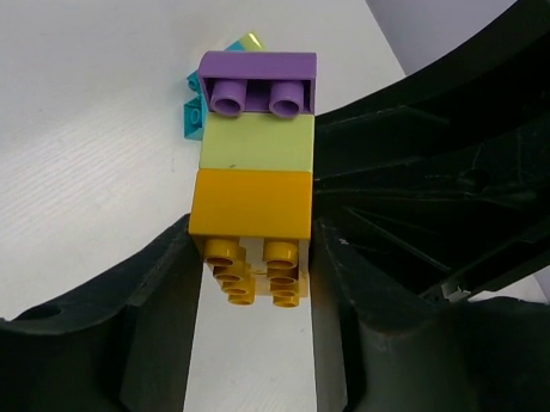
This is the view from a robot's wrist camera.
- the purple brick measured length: 3.1 centimeters
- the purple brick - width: 1.6 centimeters
